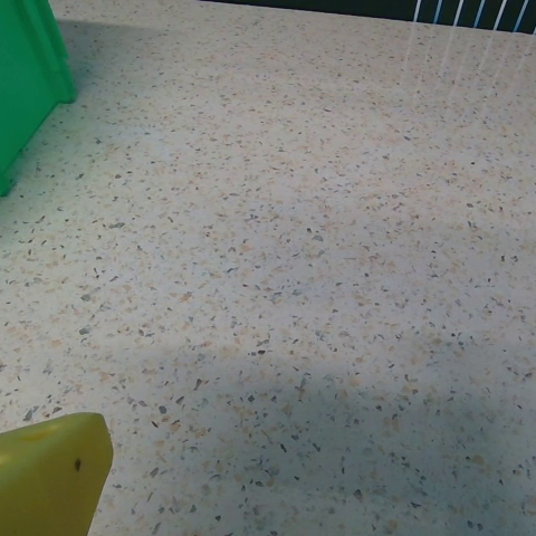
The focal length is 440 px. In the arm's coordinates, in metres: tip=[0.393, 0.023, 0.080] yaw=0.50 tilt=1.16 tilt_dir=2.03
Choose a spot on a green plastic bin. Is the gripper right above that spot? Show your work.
Green plastic bin: pixel (15, 73)
Spot straight below the gripper: (307, 509)
Error right in the image ≈ -0.163 m
Error up in the image ≈ 0.201 m
Image right, in the arm's axes = (cos(yaw), sin(yaw)) = (cos(0.50), sin(0.50)) = (0.878, 0.479)
Image up, in the arm's axes = (-sin(yaw), cos(yaw)) = (-0.479, 0.878)
Move = error right × image right + error up × image up = -0.163 × (0.878, 0.479) + 0.201 × (-0.479, 0.878) = (-0.239, 0.098) m
Goal = tip + move = (0.393, 0.023) + (-0.239, 0.098) = (0.154, 0.121) m
Distance to move = √((-0.239)² + 0.098²) = 0.258 m
Lined up (within 0.02 m)? 0.258 ≥ 0.02, so no
